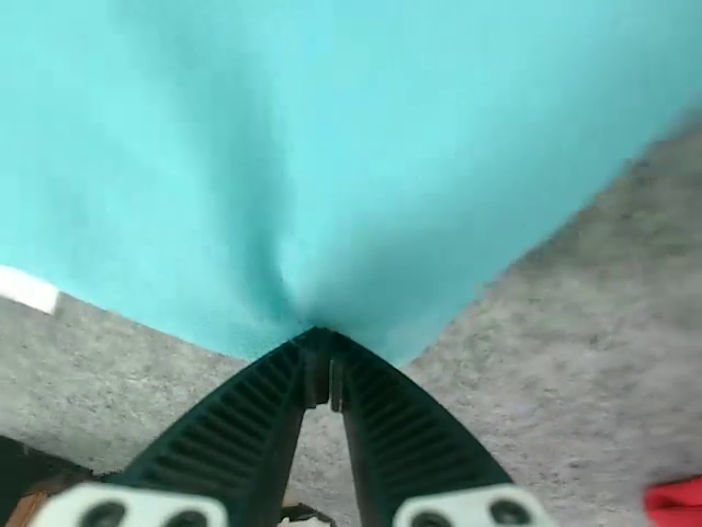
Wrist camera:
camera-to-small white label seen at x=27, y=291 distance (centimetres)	16
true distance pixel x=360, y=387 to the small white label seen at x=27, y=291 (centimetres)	12
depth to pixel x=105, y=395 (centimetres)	19
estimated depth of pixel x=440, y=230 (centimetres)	12
